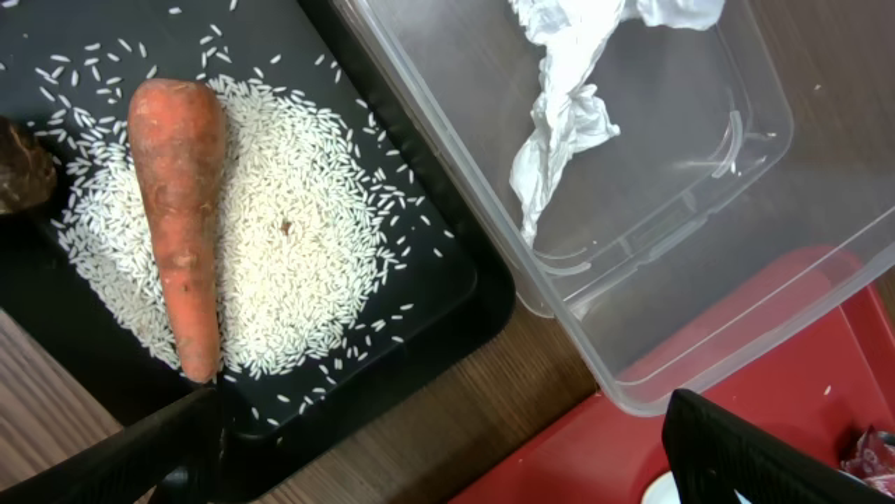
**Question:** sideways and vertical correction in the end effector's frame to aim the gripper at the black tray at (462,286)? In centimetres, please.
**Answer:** 0.8 to the right, 5.8 down

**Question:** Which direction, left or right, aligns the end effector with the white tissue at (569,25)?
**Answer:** right

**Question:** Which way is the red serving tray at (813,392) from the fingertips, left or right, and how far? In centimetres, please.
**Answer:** 25.2 to the right

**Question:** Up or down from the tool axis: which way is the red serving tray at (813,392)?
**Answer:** down

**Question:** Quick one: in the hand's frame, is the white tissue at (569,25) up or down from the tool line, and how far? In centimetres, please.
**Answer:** 7.4 up

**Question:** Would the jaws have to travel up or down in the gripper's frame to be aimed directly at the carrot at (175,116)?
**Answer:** up

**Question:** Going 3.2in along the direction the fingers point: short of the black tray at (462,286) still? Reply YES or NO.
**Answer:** YES.

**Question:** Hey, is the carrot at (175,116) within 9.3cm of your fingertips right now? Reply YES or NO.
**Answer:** NO.

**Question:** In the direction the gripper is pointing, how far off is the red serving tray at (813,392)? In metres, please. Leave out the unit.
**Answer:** 0.165

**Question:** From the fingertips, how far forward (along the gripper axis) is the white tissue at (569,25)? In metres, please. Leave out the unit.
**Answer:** 0.157

